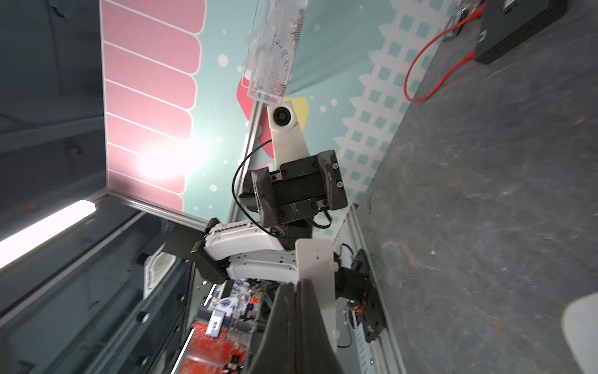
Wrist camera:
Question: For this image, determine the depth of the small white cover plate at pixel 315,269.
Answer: ~9.6 centimetres.

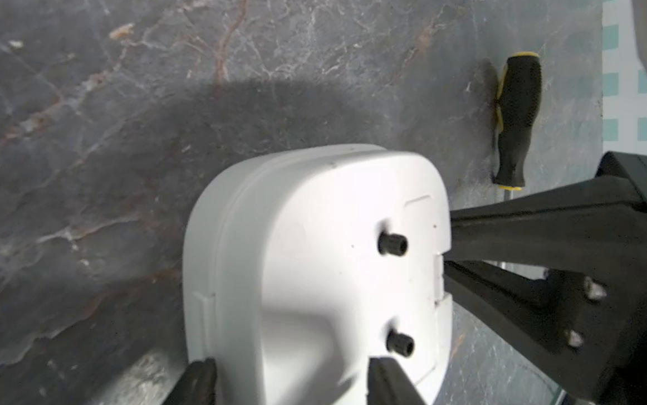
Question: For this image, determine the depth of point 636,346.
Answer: ~13.9 centimetres.

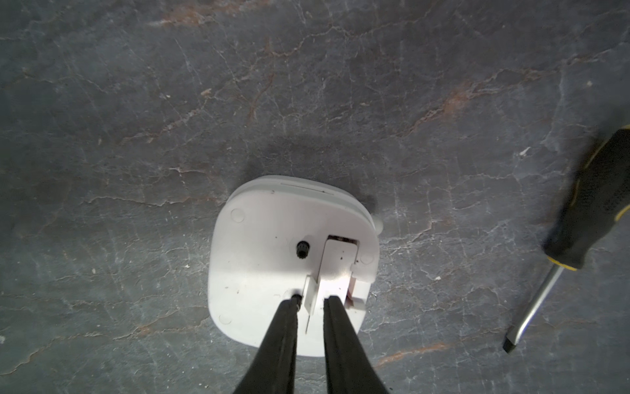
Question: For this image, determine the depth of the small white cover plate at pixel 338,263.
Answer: ~11.6 centimetres.

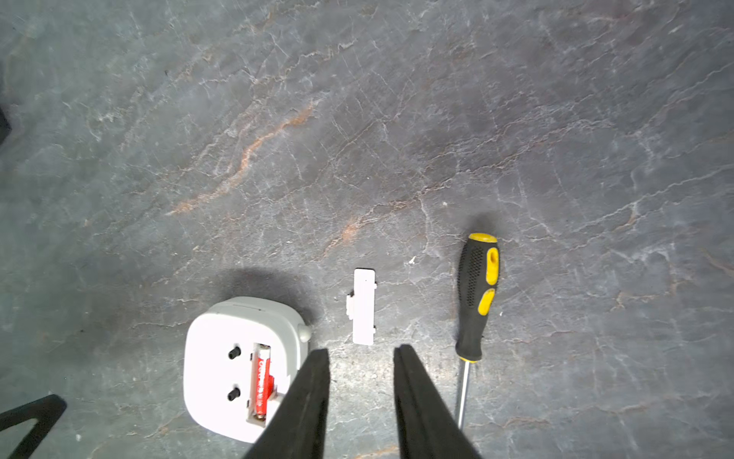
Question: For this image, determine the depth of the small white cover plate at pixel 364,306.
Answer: ~21.0 centimetres.

